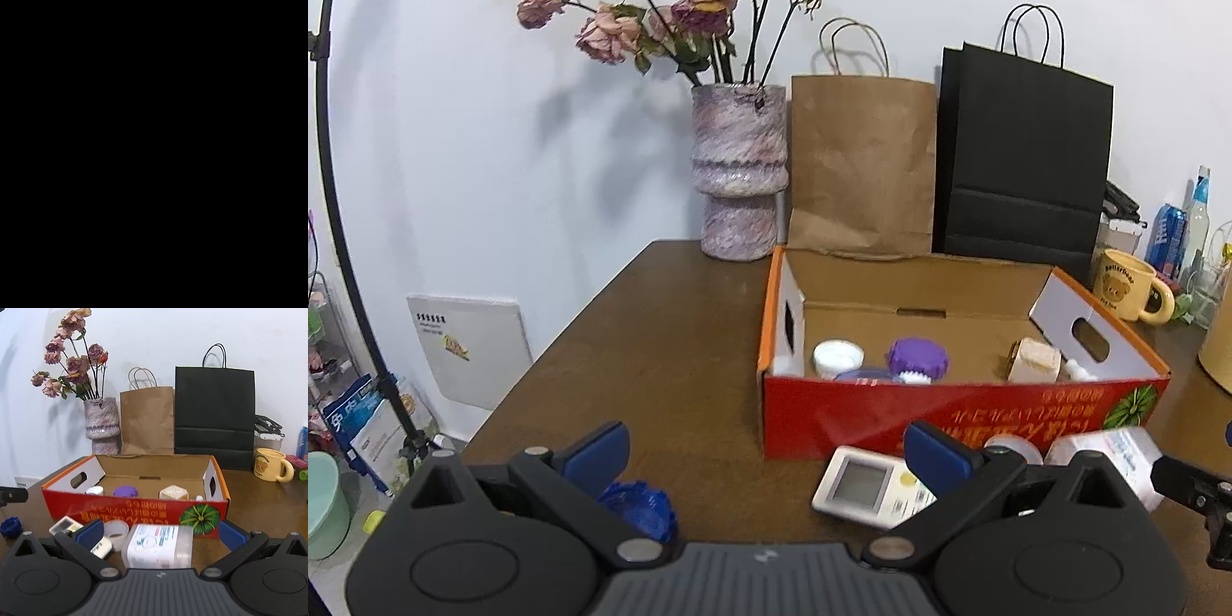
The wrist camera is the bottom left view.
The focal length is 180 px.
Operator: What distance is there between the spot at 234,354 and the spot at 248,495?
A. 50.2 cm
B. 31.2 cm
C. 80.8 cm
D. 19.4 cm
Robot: A
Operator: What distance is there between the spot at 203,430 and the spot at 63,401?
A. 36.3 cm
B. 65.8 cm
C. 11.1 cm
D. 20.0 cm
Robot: B
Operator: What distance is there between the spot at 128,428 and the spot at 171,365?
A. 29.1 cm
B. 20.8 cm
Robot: A
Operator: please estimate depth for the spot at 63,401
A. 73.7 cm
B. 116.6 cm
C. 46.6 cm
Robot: A
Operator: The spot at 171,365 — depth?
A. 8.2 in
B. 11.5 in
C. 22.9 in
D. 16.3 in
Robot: C
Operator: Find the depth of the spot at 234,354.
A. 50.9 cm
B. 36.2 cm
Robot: A
